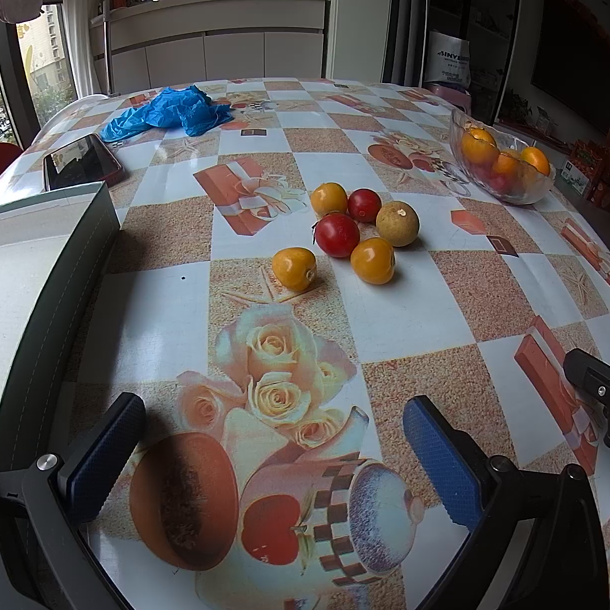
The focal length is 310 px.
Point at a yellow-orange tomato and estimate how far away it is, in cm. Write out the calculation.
Pixel: (374, 256)
Opposite edges: (372, 237), (372, 283)
Apparent size = 283 - 237 = 46 px
True size ≈ 2.2 cm
Depth = focal length * true size / apparent size = 310 * 2.2 / 46 = 14.8 cm
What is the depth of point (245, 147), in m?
0.247
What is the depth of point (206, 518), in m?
0.087
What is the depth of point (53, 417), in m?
0.102
